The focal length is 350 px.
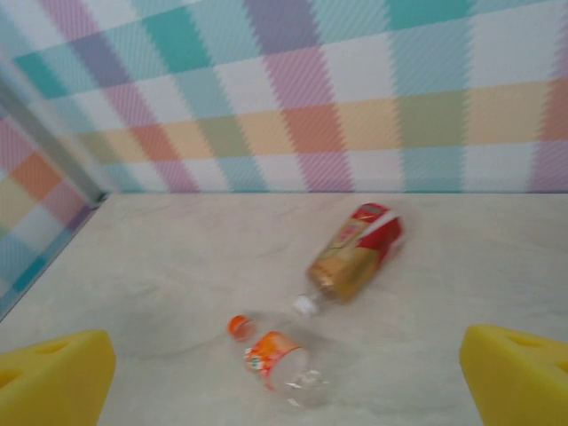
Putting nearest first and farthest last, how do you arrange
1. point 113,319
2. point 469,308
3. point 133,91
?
point 469,308 < point 113,319 < point 133,91

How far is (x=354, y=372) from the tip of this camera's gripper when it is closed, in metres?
0.357

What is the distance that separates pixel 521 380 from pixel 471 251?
445mm

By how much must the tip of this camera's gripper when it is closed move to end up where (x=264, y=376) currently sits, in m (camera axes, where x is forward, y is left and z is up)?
(0.292, 0.018, -0.145)

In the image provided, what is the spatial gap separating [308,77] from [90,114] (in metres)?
0.483

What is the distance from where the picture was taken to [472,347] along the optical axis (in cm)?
8.8

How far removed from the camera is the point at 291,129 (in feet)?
1.887

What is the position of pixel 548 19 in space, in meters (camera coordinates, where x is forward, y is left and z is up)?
(0.362, -0.280, 0.203)

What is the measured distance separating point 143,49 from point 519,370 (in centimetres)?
62.3

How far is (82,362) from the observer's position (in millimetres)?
81

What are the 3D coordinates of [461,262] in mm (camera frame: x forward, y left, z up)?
(459, -241, -64)

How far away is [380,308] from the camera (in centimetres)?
45.0

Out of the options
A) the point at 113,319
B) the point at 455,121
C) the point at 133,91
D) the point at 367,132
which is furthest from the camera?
the point at 133,91

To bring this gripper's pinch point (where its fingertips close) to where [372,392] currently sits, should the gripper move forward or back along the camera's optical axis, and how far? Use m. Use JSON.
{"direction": "forward", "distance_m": 0.292}

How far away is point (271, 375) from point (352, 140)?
0.363 metres

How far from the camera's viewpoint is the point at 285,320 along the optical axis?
481 mm

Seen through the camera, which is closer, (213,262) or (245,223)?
(213,262)

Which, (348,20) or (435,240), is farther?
(435,240)

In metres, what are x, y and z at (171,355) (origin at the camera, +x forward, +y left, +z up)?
(0.499, 0.155, -0.203)

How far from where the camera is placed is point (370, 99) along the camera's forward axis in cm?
49.1

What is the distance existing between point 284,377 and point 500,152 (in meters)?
0.418

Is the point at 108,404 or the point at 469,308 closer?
the point at 469,308

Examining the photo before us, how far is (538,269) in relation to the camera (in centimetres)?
42.1

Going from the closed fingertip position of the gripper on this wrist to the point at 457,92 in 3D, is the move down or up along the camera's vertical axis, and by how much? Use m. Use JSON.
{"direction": "up", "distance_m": 0.191}

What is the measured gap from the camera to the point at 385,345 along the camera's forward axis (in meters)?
0.415

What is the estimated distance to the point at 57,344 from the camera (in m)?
0.082

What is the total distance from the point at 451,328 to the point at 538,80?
0.309 m
